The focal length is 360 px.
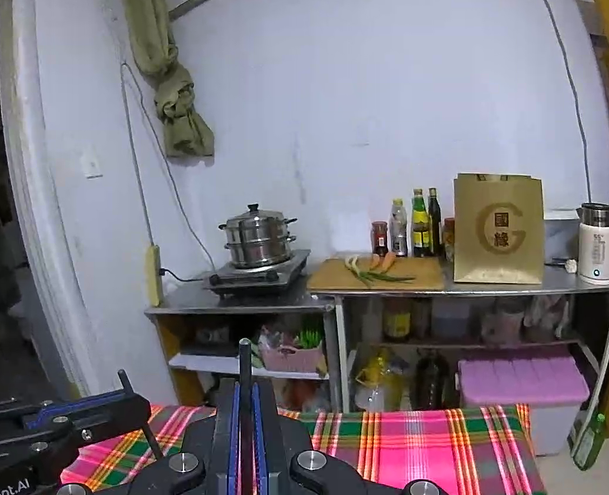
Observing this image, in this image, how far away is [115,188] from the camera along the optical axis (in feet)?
3.939

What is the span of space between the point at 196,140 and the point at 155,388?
3.640ft

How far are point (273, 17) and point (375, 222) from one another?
1014mm

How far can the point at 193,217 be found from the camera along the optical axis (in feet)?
5.387

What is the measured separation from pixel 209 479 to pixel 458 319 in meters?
1.449

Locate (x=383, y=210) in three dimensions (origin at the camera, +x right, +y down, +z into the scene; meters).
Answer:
(0.331, -0.158, 1.480)

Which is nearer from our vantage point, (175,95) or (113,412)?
(113,412)

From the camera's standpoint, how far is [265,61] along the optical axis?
1.458 metres

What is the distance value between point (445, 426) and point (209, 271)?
136.7 centimetres

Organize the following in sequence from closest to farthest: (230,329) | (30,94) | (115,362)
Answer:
(30,94) → (115,362) → (230,329)

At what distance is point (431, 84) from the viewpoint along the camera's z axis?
1.312 metres

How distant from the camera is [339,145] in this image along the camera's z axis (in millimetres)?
1472

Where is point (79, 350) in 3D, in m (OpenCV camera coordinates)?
(-0.782, 0.346, 1.050)

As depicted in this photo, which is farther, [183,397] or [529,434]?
[183,397]

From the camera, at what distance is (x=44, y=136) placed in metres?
0.922

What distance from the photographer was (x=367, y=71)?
1.367 metres

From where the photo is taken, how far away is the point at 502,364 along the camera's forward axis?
1.225 m

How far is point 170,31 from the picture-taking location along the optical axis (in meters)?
1.389

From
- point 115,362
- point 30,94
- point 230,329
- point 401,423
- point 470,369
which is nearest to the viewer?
point 401,423

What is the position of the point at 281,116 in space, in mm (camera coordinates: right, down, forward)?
(-82, -573, 1506)

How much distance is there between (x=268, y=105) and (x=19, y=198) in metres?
1.075

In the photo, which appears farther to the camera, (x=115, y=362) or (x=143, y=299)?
(x=143, y=299)

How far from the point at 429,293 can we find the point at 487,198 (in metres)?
0.329
